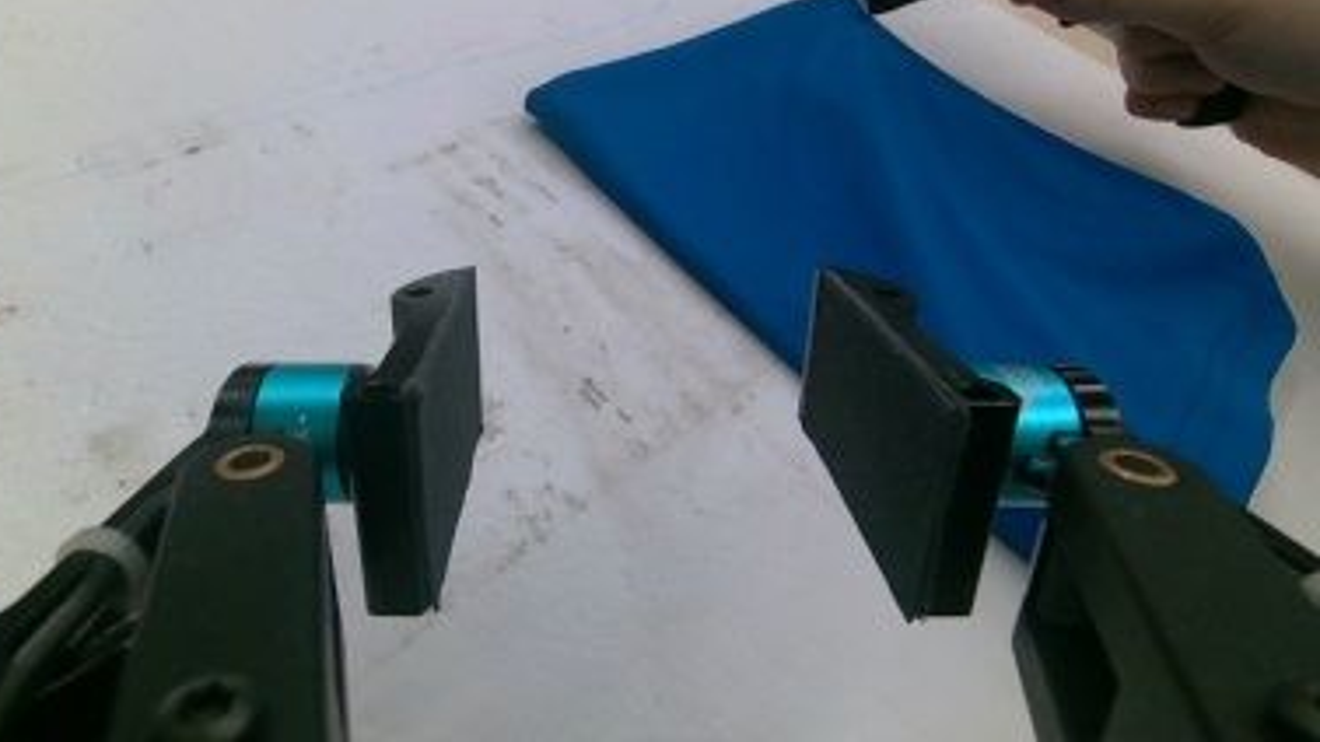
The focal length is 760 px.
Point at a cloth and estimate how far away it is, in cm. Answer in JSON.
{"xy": [957, 201], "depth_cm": 27.6}
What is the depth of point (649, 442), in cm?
18.7
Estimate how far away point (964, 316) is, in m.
0.239
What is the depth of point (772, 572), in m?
0.170
